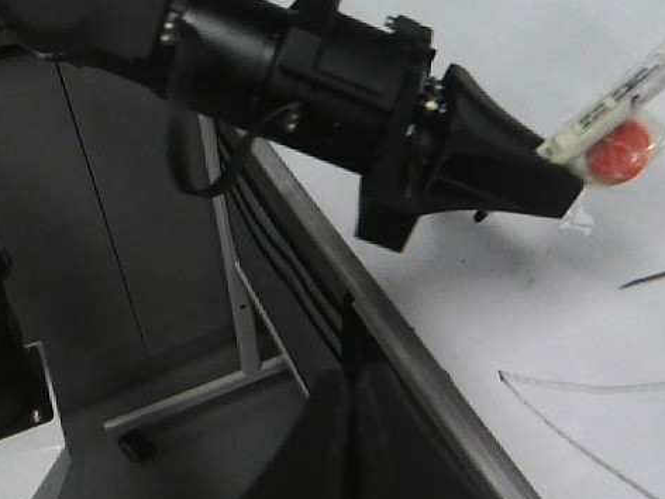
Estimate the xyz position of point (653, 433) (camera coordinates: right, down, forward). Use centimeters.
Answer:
(15.2, 8.7, 32.6)

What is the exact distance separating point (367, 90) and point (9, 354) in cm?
35.0

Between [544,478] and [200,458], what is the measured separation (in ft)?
3.522

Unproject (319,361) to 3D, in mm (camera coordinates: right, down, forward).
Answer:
(-15, 129, 802)

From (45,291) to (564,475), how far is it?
3.290 ft

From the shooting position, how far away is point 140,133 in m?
1.037

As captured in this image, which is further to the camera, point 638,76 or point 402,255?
point 402,255

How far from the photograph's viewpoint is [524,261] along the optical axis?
39.5cm

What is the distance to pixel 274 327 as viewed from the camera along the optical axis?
3.249 feet

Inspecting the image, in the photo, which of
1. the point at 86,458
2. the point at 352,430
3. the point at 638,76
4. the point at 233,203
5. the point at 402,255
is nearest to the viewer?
the point at 352,430

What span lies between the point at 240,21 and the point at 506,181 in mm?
125

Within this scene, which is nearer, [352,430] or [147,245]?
[352,430]

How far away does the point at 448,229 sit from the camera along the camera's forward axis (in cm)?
44.3

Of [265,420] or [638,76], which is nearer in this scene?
[638,76]

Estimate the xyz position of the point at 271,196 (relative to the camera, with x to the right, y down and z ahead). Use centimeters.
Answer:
(-6.7, -5.8, 75.5)

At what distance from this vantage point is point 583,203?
376mm

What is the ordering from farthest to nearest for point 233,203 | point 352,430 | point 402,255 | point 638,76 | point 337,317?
point 233,203 > point 337,317 > point 402,255 > point 638,76 > point 352,430

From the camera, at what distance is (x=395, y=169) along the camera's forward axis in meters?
0.271

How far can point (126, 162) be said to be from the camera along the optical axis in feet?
3.480

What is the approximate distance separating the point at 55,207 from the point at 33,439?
2.034 ft

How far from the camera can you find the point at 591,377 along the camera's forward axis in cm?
35.2

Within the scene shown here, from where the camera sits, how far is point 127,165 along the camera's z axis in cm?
106.4

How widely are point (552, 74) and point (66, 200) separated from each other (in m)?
0.841
